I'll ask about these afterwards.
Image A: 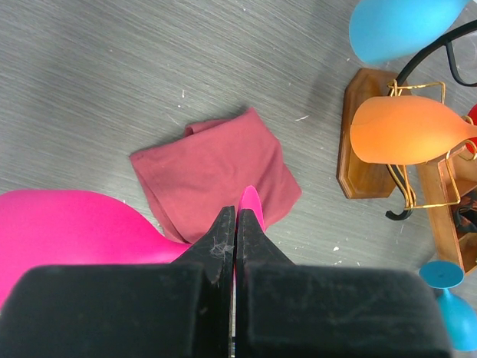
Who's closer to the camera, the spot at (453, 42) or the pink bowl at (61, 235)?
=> The pink bowl at (61, 235)
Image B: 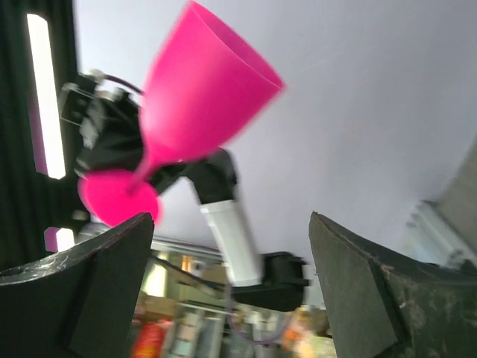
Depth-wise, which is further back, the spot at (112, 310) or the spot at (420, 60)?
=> The spot at (420, 60)
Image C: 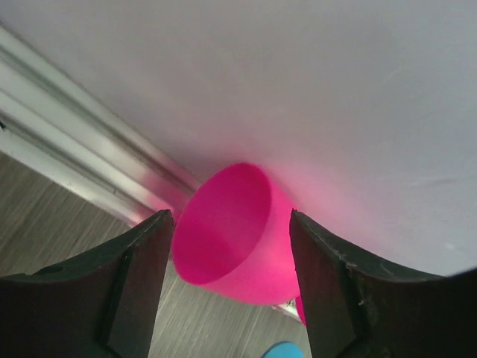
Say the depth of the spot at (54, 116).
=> About 185mm
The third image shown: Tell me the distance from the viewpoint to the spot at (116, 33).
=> About 133mm
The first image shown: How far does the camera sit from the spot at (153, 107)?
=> About 395mm
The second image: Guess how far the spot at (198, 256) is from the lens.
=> About 918mm
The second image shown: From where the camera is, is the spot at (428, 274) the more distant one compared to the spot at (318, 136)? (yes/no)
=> No
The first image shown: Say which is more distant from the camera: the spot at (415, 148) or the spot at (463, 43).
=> The spot at (463, 43)
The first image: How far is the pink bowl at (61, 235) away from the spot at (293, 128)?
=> About 370mm
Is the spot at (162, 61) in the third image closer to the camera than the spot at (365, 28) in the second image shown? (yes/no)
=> Yes
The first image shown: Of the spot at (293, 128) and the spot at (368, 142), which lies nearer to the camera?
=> The spot at (368, 142)
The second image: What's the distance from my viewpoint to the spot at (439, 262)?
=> About 661mm
